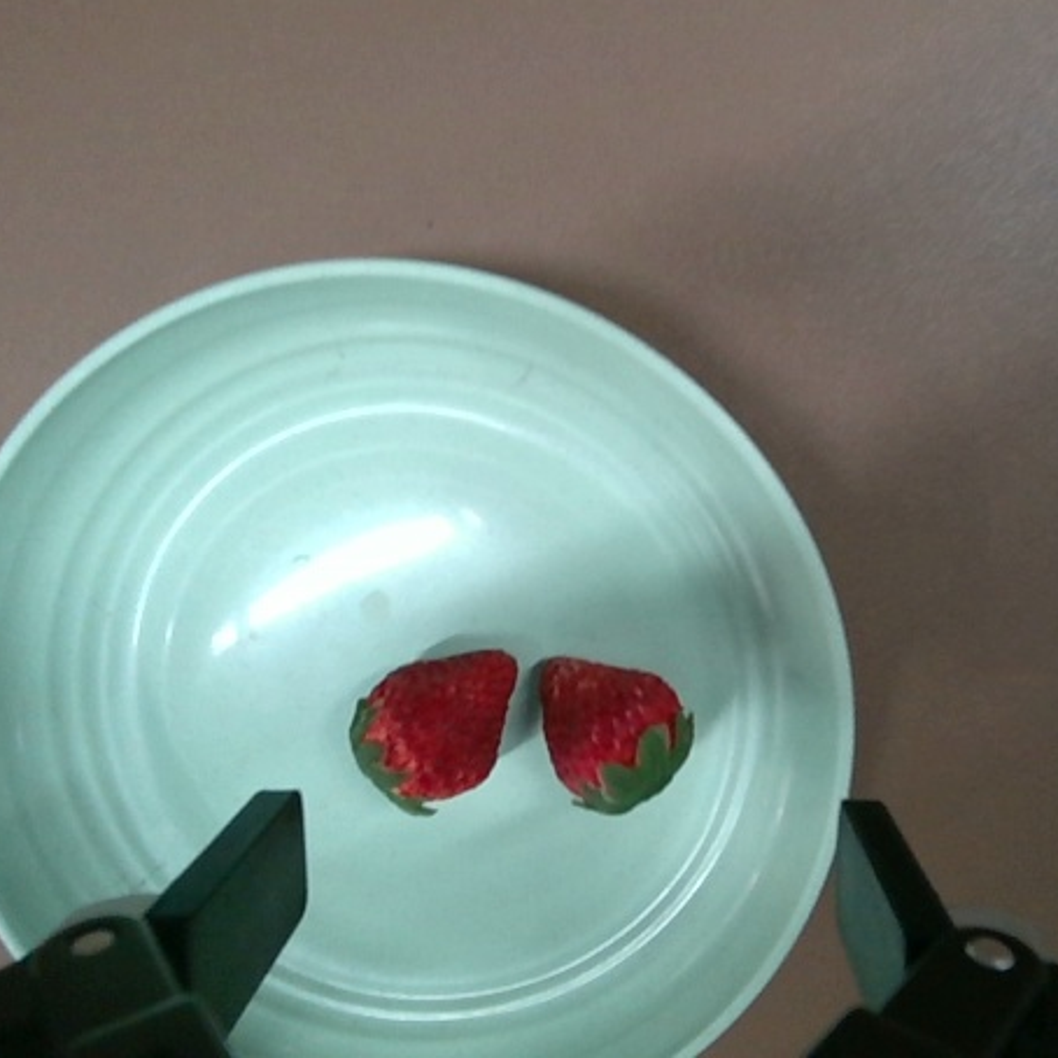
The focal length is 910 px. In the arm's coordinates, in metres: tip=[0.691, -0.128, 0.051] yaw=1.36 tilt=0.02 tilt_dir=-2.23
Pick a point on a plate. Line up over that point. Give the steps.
Plate: at (17, 639)
Spot straight below the gripper: (583, 789)
Error right in the picture ≈ -0.128 m
Error up in the picture ≈ 0.032 m
Picture right, in the arm's axes = (cos(yaw), sin(yaw)) = (cos(1.36), sin(1.36)) = (0.209, 0.978)
Picture up, in the arm's axes = (-sin(yaw), cos(yaw)) = (-0.978, 0.209)
Move = error right × picture right + error up × picture up = -0.128 × (0.209, 0.978) + 0.032 × (-0.978, 0.209) = (-0.058, -0.118) m
New position = tip + move = (0.691, -0.128) + (-0.058, -0.118) = (0.633, -0.246) m
Length of the move = √((-0.058)² + (-0.118)²) = 0.131 m
Lined up already (within 0.02 m)? 0.131 ≥ 0.02, so no
